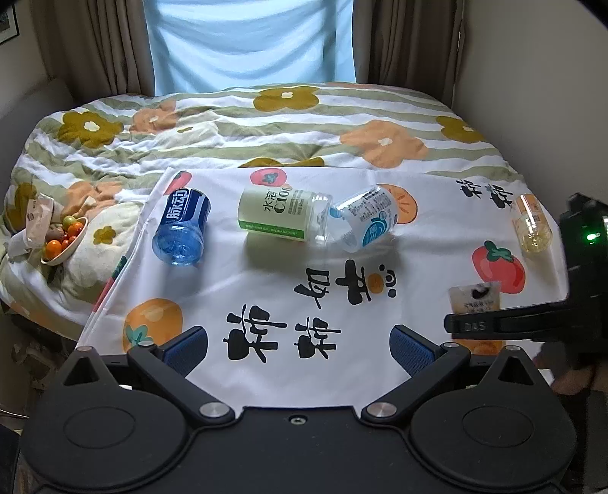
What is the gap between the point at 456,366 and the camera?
7.8cm

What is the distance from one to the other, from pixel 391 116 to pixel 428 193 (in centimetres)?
68.9

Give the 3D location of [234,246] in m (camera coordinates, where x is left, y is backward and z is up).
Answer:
(0.082, -0.358, 0.022)

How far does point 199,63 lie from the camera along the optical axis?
1.20 metres

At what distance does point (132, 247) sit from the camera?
33.1cm

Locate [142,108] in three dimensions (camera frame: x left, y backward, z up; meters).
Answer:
(0.749, -1.059, 0.748)

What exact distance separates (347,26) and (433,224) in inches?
53.85

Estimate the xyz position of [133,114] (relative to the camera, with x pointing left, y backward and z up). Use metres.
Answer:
(0.766, -1.024, 0.694)

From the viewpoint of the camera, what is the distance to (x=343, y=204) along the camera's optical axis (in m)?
0.31

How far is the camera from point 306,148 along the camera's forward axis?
0.81m

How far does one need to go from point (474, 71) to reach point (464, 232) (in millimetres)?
1203

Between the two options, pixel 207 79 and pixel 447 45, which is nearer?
pixel 447 45

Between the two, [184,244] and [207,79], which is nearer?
[184,244]

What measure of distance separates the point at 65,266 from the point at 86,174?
16.13 inches

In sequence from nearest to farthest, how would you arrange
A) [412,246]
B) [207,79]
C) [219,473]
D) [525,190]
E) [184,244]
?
[219,473] → [184,244] → [412,246] → [525,190] → [207,79]

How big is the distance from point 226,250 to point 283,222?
87 millimetres

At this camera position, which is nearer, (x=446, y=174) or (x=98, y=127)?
(x=446, y=174)

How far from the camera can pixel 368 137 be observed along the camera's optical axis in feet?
2.75

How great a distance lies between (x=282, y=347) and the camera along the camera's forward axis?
11.06 inches

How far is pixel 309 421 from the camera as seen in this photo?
58mm

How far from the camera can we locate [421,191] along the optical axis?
0.41m

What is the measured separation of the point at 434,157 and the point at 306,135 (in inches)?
16.33

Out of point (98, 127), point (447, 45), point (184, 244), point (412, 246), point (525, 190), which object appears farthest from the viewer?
point (447, 45)
